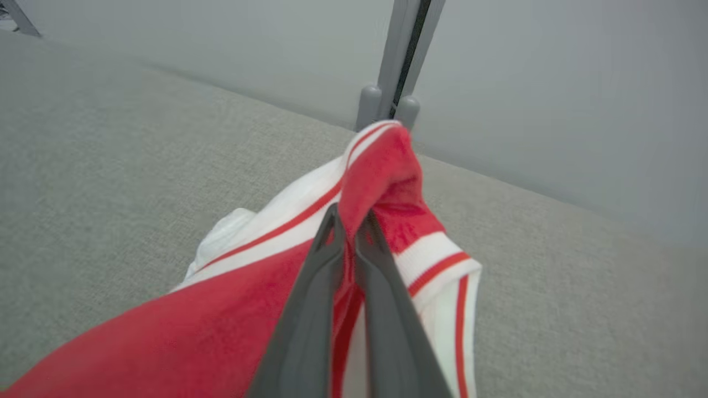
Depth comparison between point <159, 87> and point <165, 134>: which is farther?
point <159, 87>
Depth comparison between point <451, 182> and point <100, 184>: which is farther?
point <451, 182>
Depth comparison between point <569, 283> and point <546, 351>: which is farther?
point <569, 283>
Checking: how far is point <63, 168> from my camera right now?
7 inches
